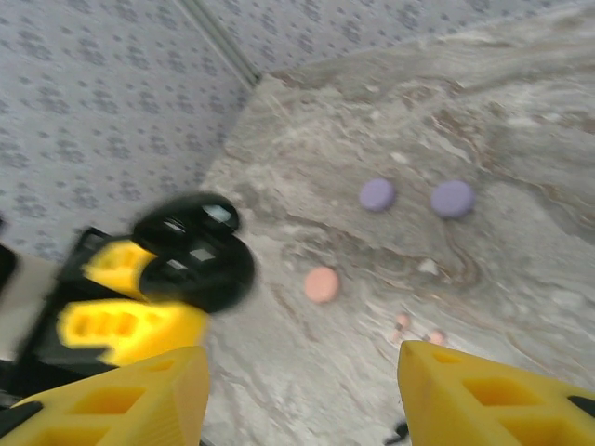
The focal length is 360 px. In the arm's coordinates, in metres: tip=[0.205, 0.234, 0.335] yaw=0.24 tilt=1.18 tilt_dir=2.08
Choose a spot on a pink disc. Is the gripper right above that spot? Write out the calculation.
Pink disc: pixel (321, 284)
Going straight down, the gripper lands: below the image
Offset right in the image: about -0.152 m
Offset up in the image: about 0.197 m
Image right, in the arm's axes = (cos(yaw), sin(yaw)) = (cos(0.24), sin(0.24)) = (0.971, 0.238)
Image up, in the arm's axes = (-sin(yaw), cos(yaw)) = (-0.238, 0.971)
Move = offset right * image right + offset up * image up = -0.152 * (0.971, 0.238) + 0.197 * (-0.238, 0.971) = (-0.194, 0.155) m
Goal = tip + move = (0.205, 0.234) + (-0.194, 0.155) = (0.011, 0.389) m
Length of the move = sqrt((-0.194)^2 + 0.155^2) = 0.248 m
Lined up (within 0.02 m)? 0.248 >= 0.02, so no
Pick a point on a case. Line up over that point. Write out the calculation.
Case: pixel (193, 257)
Going straight down, the gripper lands: below the image
Offset right in the image: about -0.047 m
Offset up in the image: about 0.048 m
Image right, in the arm's axes = (cos(yaw), sin(yaw)) = (cos(0.24), sin(0.24)) = (0.971, 0.238)
Image up, in the arm's axes = (-sin(yaw), cos(yaw)) = (-0.238, 0.971)
Move = offset right * image right + offset up * image up = -0.047 * (0.971, 0.238) + 0.048 * (-0.238, 0.971) = (-0.057, 0.035) m
Goal = tip + move = (0.205, 0.234) + (-0.057, 0.035) = (0.148, 0.269) m
Length of the move = sqrt((-0.057)^2 + 0.035^2) = 0.067 m
Already lined up (within 0.02 m)? 0.067 >= 0.02, so no
